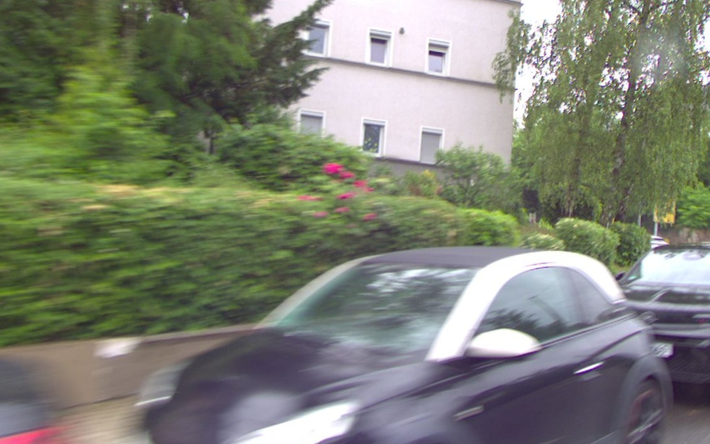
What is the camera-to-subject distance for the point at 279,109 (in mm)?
17716

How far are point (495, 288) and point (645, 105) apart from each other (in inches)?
697

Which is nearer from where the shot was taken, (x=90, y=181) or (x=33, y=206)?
(x=33, y=206)

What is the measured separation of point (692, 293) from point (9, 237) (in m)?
6.07

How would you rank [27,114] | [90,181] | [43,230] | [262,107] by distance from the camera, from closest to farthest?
[43,230] < [90,181] < [27,114] < [262,107]

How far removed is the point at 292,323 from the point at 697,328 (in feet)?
13.9

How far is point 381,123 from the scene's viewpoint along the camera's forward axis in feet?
73.7

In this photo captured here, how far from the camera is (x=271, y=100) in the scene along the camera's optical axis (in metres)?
17.6

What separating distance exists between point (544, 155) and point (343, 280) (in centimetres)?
1595

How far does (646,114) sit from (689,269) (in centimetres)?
1154

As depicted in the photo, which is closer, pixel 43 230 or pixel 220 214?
pixel 43 230

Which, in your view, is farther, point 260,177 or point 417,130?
point 417,130

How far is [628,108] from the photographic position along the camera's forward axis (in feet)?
61.2

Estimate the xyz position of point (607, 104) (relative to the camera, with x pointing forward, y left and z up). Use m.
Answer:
(17.71, -6.67, 2.98)

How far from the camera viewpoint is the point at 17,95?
11665mm

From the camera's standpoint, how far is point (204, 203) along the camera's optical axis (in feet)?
20.7

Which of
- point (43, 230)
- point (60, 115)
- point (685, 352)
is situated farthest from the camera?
point (60, 115)

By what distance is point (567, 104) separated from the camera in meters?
17.8

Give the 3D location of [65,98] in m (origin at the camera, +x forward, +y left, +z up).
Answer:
(7.80, 3.28, 1.34)

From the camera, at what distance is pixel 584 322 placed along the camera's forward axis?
14.0 feet

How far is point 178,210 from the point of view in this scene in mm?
6054

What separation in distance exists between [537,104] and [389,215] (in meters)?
11.9

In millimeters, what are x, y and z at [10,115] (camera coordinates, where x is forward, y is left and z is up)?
(11042, 5515, 1638)
